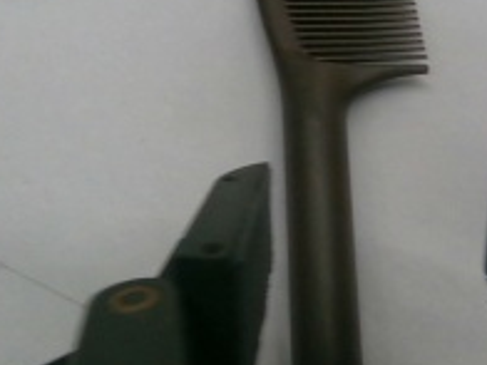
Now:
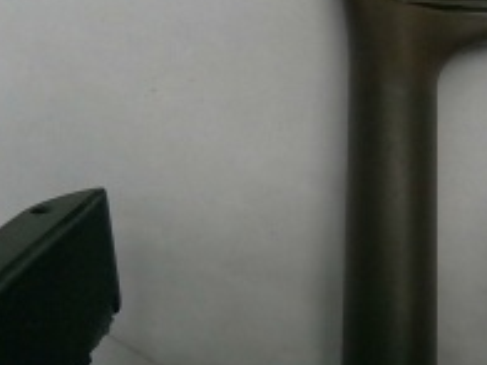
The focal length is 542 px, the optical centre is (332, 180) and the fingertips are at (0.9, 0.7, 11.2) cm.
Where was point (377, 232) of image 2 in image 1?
[306, 223]
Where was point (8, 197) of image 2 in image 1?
[40, 227]
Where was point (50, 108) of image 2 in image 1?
[68, 159]
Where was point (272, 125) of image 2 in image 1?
[230, 157]
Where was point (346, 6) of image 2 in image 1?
[277, 67]
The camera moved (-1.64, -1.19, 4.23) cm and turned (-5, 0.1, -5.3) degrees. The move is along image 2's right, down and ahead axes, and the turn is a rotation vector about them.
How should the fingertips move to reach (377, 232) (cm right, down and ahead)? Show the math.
Match in image 1: (306, 223)
Lens distortion: small
Without the rotation = (306, 223) rotated by (5, -0.1, 5.3) degrees = (303, 173)
Disparity in x = 303 − 377 = -74 px
Pixels from centre = 303 − 332 = -29 px
Depth = (focal length × move right − pixels from centre × move ahead) / disparity = (542 × (-1.64) − (-29) × 4.23) / (-74) = (-888.88 − (-122.67)) / (-74) = -766.21 / (-74) = 10.4 cm
Right of the camera = (x − centre x) × depth / focal length = (377 − 332) × 10.4 / 542 = 0.9 cm
Down from the camera = (y − centre y) × depth / focal length = (232 − 180) × 10.4 / 542 = 1.0 cm
Offset = (right, down, depth) − fingertips = (0.9, 1.0, 10.4) − (0.9, 0.7, 11.2) = (0.0, 0.3, -0.8) cm
Would the fingertips close on that exact spot? yes
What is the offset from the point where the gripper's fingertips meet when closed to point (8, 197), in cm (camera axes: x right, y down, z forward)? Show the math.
Match in image 1: (40, 227)
Lens distortion: small
Without the rotation = (40, 227) rotated by (5, -0.1, 5.3) degrees = (38, 153)
Disparity in y = 153 − 197 = -44 px
Pixels from centre = 153 − 180 = -27 px
Depth = (focal length × move down − pixels from centre × move ahead) / disparity = (542 × (-1.19) − (-27) × 4.23) / (-44) = (-644.98 − (-114.21)) / (-44) = -530.77 / (-44) = 12.1 cm
Right of the camera = (x − centre x) × depth / focal length = (8 − 332) × 12.1 / 542 = -7.2 cm
Down from the camera = (y − centre y) × depth / focal length = (197 − 180) × 12.1 / 542 = 0.4 cm
Offset = (right, down, depth) − fingertips = (-7.2, 0.4, 12.1) − (0.9, 0.7, 11.2) = (-8.1, -0.3, 0.9) cm
Would the fingertips close on that exact spot? no
